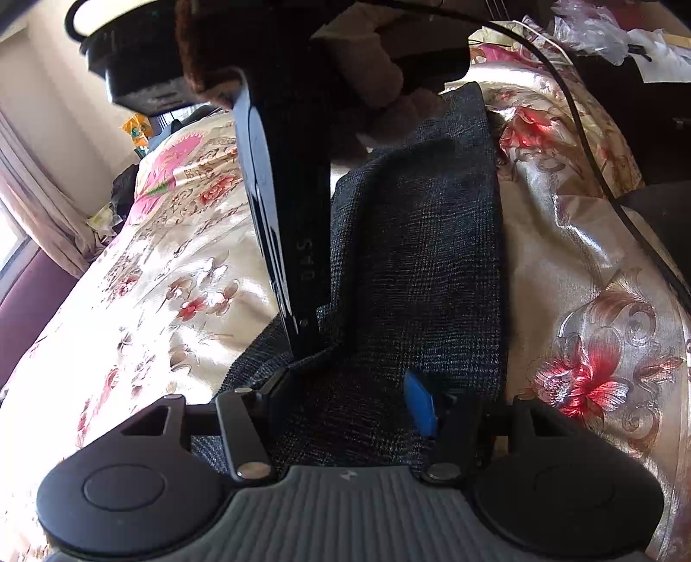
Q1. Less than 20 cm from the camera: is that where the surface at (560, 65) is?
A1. no

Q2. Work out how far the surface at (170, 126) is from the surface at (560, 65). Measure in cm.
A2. Around 128.1 cm, point to point.

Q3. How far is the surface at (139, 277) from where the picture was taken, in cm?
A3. Estimated at 51.8 cm.

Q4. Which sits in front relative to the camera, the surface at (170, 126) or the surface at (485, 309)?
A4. The surface at (485, 309) is closer.

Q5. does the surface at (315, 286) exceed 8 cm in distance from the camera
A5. yes

